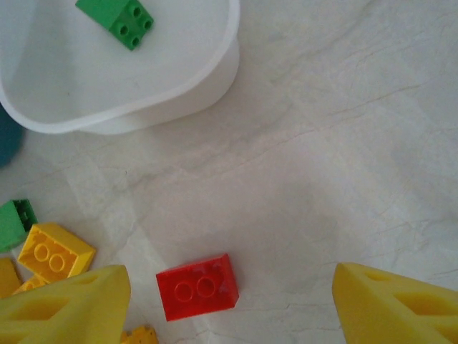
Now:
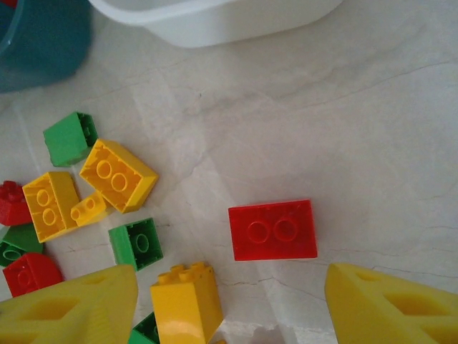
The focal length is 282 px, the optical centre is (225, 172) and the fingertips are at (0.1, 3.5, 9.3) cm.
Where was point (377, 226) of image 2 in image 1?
[285, 269]
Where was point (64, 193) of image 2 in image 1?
[4, 280]
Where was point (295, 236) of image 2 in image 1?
[215, 291]
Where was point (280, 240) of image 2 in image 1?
[203, 296]
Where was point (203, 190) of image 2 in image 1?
[138, 258]
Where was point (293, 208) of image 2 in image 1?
[210, 266]
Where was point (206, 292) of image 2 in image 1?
out of view
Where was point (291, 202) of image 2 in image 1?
[208, 261]
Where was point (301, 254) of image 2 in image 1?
[222, 306]
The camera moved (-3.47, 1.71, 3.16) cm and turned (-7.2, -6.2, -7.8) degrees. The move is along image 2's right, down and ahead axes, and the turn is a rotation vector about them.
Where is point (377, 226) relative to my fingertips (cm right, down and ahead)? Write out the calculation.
In image 1: (285, 269)
Lens distortion: small
Corrected for the turn = (285, 269) rotated by (7.2, 6.2, 7.8) degrees = (303, 242)
Parallax in x = 303 - 377 = -74 px
Pixels from centre = 303 - 225 = 78 px
Depth = (focal length * move right - pixels from centre * move ahead) / parallax = (282 * (-3.47) - 78 * 3.16) / (-74) = (-978.54 - 246.48) / (-74) = -1225.02 / (-74) = 16.6 cm
Right of the camera = (x - centre x) * depth / focal length = (377 - 225) * 16.6 / 282 = 8.9 cm
Down from the camera = (y - centre y) * depth / focal length = (226 - 172) * 16.6 / 282 = 3.2 cm
From the fingertips = (right, down, depth) - fingertips = (8.9, 3.2, 16.6) - (0.1, 3.5, 9.3) = (8.8, -0.3, 7.3) cm
If I closed now, would that point be between the fingertips? no
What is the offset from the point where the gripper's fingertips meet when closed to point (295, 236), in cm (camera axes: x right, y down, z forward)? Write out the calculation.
In image 1: (215, 291)
Lens distortion: small
Corrected for the turn = (215, 291) rotated by (7.2, 6.2, 7.8) degrees = (232, 251)
Parallax in x = 232 - 295 = -63 px
Pixels from centre = 232 - 225 = 7 px
Depth = (focal length * move right - pixels from centre * move ahead) / parallax = (282 * (-3.47) - 7 * 3.16) / (-63) = (-978.54 - 22.12) / (-63) = -1000.66 / (-63) = 15.9 cm
Right of the camera = (x - centre x) * depth / focal length = (295 - 225) * 15.9 / 282 = 3.9 cm
Down from the camera = (y - centre y) * depth / focal length = (236 - 172) * 15.9 / 282 = 3.6 cm
From the fingertips = (right, down, depth) - fingertips = (3.9, 3.6, 15.9) - (0.1, 3.5, 9.3) = (3.8, 0.1, 6.6) cm
If I closed now, would that point be between the fingertips? no
